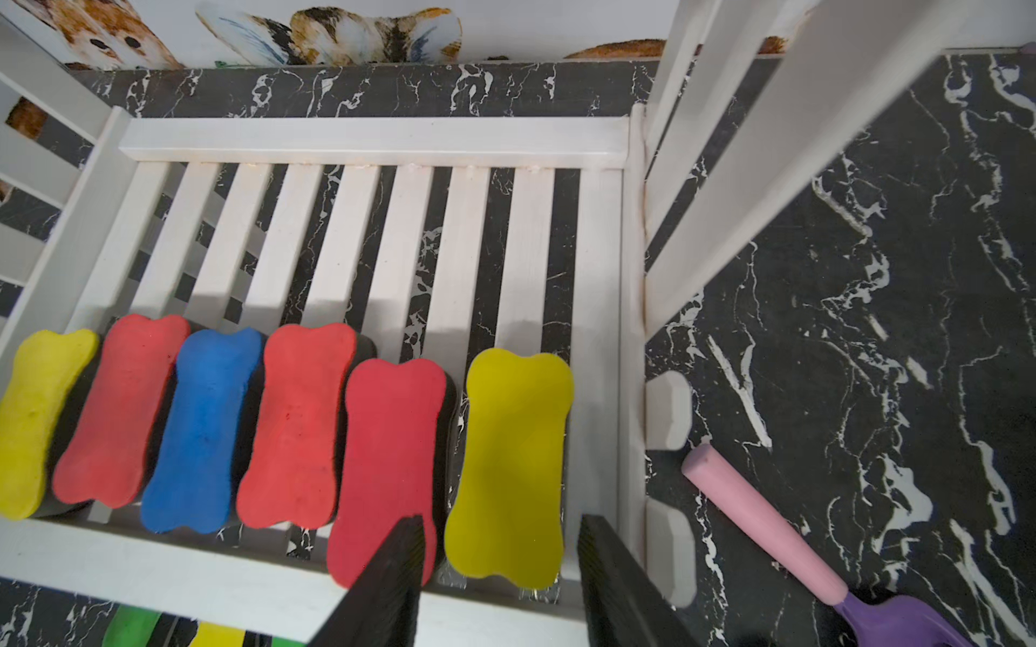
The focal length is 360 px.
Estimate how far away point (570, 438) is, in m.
0.14
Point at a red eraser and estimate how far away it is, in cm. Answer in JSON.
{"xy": [102, 466], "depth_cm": 13.8}
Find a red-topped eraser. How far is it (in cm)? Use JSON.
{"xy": [289, 483], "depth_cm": 13.1}
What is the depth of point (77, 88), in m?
0.19
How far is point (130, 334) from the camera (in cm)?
15.4
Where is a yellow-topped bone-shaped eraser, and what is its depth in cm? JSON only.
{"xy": [505, 517], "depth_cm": 12.0}
